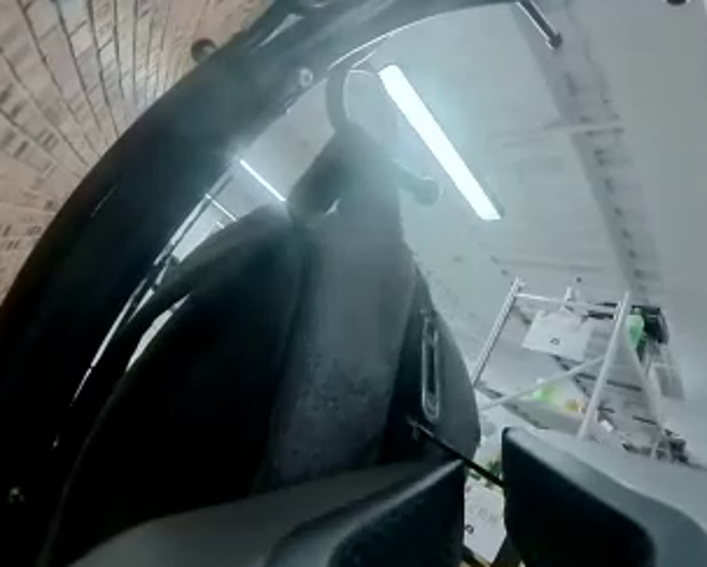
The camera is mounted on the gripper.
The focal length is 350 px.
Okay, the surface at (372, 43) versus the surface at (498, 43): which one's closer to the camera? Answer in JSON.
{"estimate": "surface at (372, 43)"}
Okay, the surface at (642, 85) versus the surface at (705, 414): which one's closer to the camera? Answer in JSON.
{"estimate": "surface at (642, 85)"}
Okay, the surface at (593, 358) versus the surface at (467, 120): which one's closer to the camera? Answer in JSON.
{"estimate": "surface at (593, 358)"}
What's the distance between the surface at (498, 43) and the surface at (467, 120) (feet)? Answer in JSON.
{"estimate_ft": 2.0}
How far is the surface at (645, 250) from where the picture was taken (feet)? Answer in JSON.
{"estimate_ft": 6.0}
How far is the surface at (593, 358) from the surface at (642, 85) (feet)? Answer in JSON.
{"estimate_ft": 3.9}
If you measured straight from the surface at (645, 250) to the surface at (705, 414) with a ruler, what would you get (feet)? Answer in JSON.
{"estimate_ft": 7.7}
